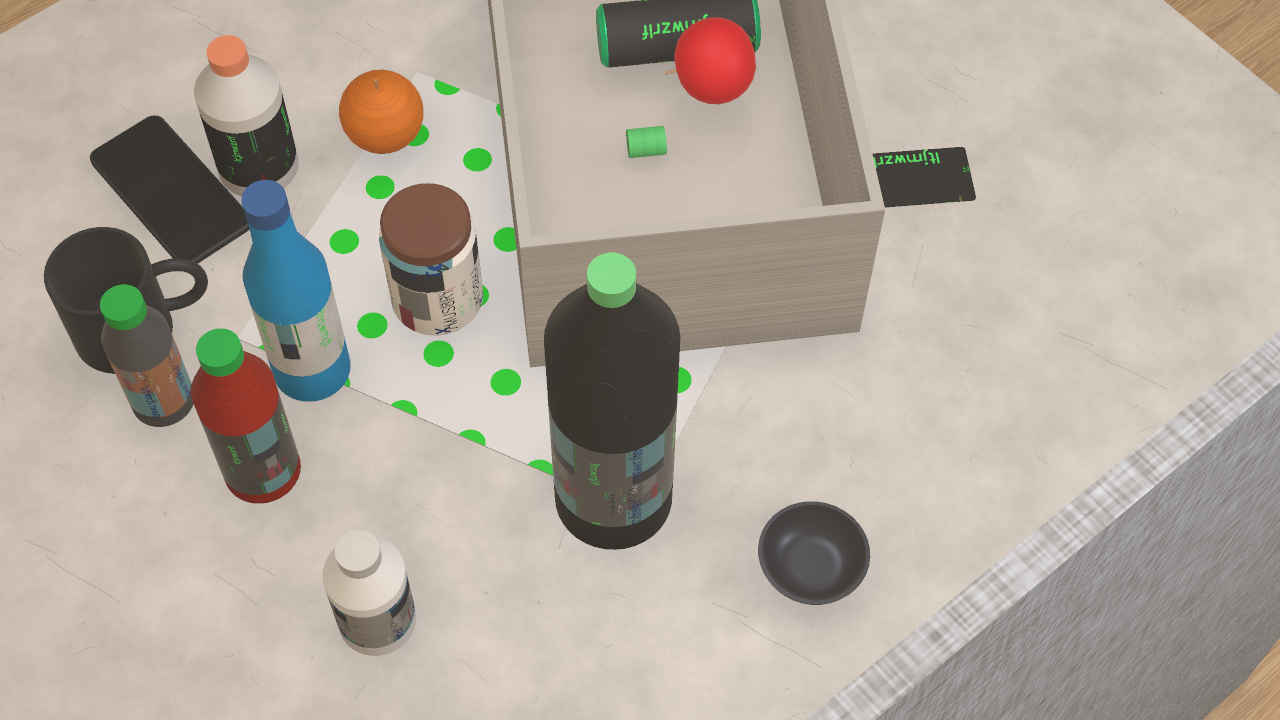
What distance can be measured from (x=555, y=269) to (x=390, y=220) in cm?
13.8

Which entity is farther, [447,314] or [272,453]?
[447,314]

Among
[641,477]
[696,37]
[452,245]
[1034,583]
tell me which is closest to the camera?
[1034,583]

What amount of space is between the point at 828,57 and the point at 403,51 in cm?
39.1

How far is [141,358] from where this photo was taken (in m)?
1.384

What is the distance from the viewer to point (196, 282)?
4.854ft

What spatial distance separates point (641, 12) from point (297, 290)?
0.420m

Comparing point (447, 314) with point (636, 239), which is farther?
point (447, 314)

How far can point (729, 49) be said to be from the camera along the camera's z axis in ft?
5.075

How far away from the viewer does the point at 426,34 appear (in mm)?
1662

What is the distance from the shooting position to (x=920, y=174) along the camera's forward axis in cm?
159.2

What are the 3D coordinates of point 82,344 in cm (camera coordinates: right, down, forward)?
(-42.3, -1.2, 146.3)

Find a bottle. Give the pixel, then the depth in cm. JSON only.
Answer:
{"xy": [244, 419], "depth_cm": 133.0}

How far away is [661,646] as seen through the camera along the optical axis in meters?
1.386

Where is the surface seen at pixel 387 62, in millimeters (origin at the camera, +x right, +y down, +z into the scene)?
(-215, -254, 1646)

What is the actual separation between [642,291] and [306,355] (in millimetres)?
328

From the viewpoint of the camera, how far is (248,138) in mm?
1507

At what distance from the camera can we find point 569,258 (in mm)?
1370
